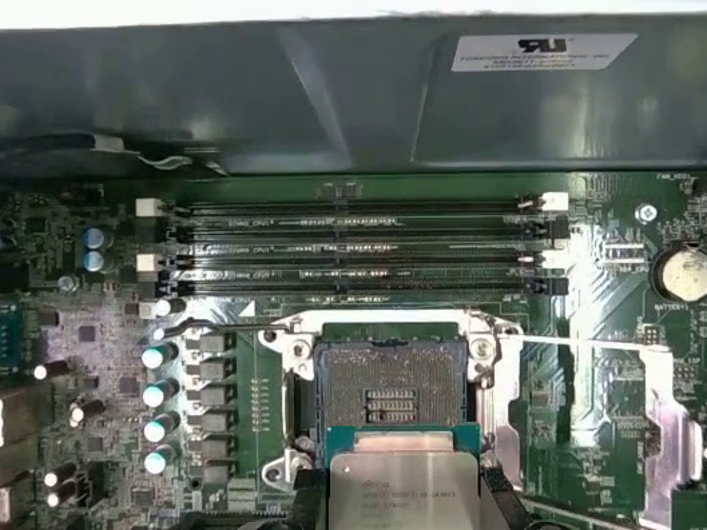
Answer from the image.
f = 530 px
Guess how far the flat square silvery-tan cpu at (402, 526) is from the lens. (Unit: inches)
5.9 in

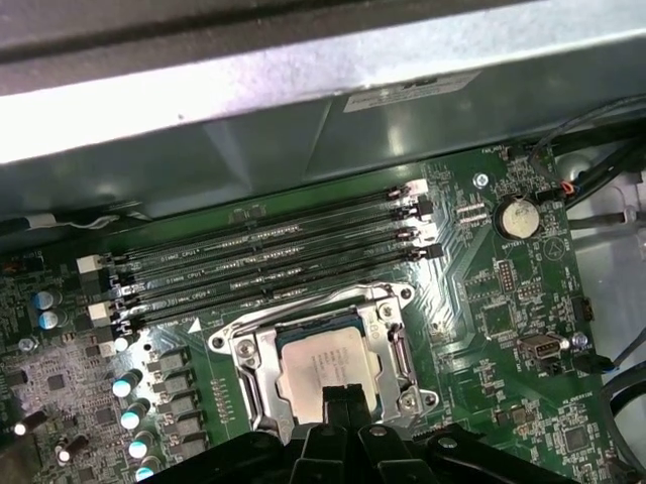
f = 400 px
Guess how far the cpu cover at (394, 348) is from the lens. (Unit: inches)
7.6 in

